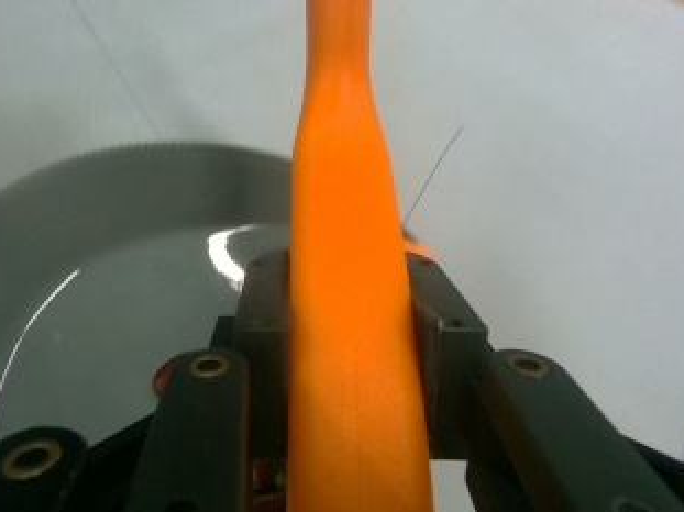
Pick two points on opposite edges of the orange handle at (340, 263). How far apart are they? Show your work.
Physical size ≈ 2.2 cm
Edges: (291, 263), (403, 263)
Size in the image = 403 − 291 = 112 px
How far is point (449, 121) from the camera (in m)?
0.23
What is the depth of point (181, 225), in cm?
20.7
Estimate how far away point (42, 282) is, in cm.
19.2
